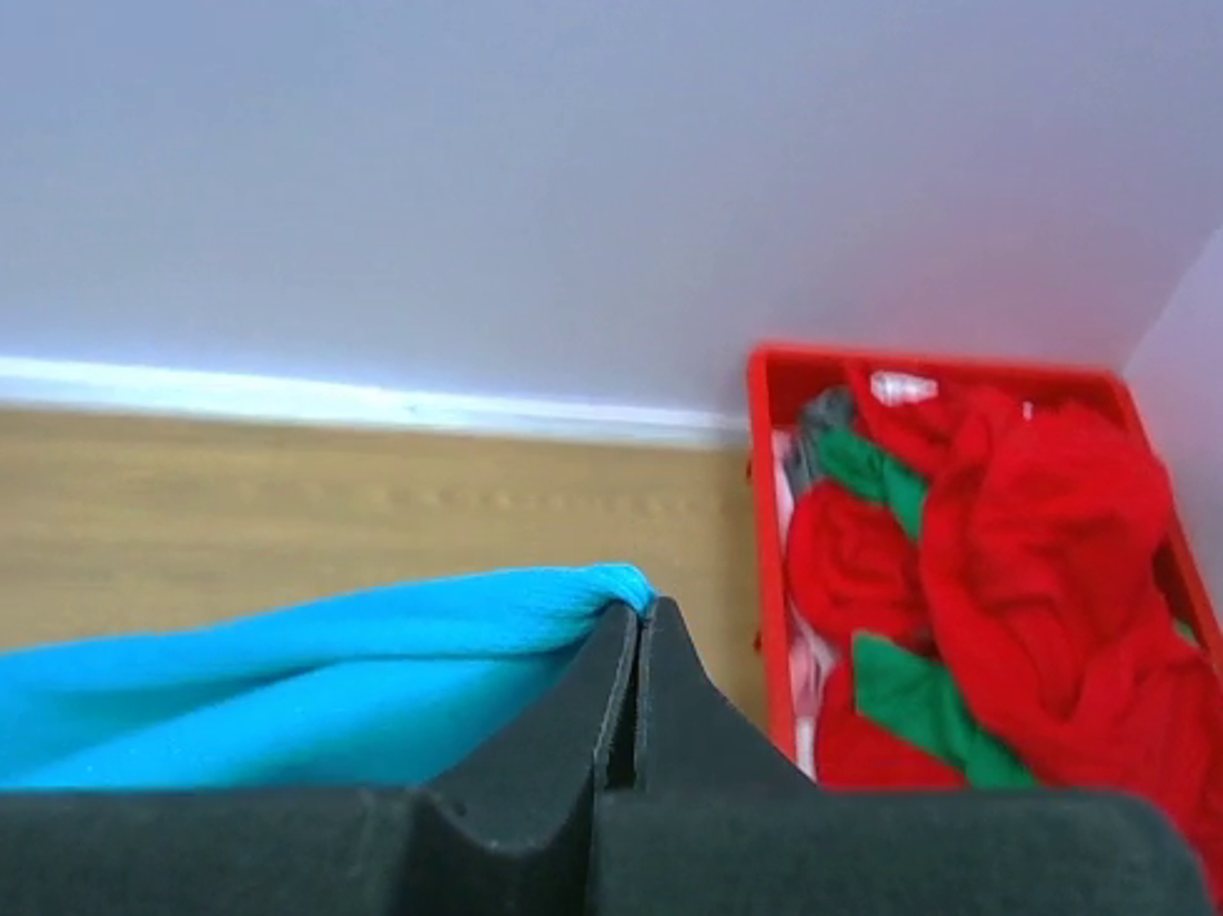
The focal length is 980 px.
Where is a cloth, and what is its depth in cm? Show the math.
Position in the image: (909, 697)
Edge pixels: (852, 657), (1032, 774)
Apparent size = sqrt((1032 - 852)^2 + (774 - 657)^2) = 215 px
True size: about 11.5 cm
Distance from the camera = focal length * true size / apparent size = 980 * 11.5 / 215 = 52.4 cm
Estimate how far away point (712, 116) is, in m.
0.57
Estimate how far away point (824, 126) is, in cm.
57.5
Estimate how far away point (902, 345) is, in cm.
71.9
